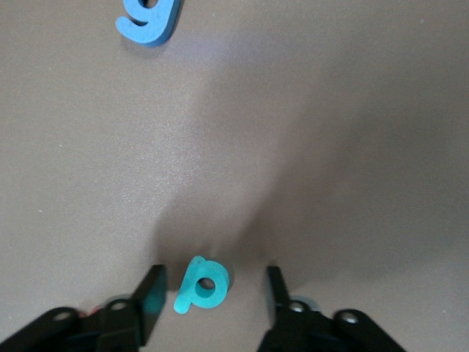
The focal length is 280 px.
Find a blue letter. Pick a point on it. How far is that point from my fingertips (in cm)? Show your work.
Where the fingertips would meet: at (217, 280), depth ≈ 16.4 cm
Blue letter: at (151, 18), depth ≈ 12.9 cm
Ahead = object depth - fingertip depth = 12.9 - 16.4 = -3.5 cm
Right of the fingertips ≈ -2.8 cm
Down from the fingertips ≈ -13.3 cm
Straight-line distance = sqrt(ahead^2 + right^2 + down^2) = sqrt((-3.5)^2 + (-2.8)^2 + (-13.3)^2) = 14.0 cm
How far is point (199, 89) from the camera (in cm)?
14.1
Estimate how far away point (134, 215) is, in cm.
15.5
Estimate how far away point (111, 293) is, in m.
0.164
